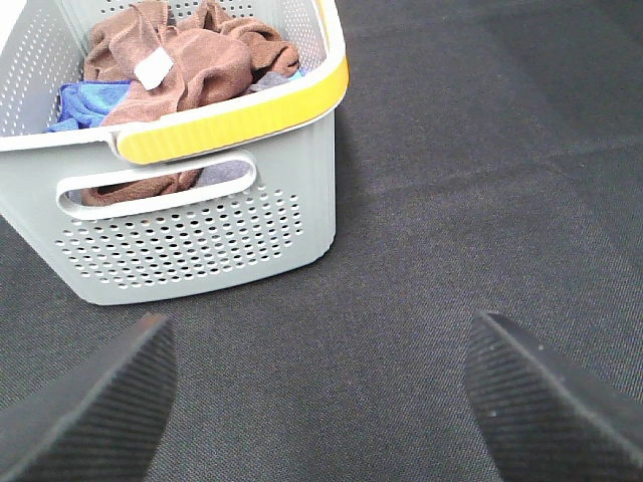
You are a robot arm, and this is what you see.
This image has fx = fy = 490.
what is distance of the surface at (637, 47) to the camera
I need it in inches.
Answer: That's 24 in.
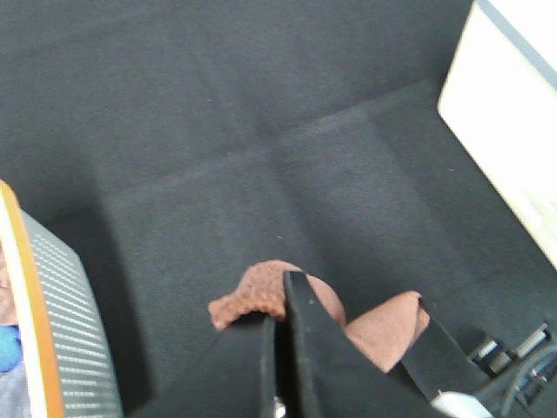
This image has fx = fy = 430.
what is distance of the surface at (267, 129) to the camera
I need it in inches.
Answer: That's 25 in.
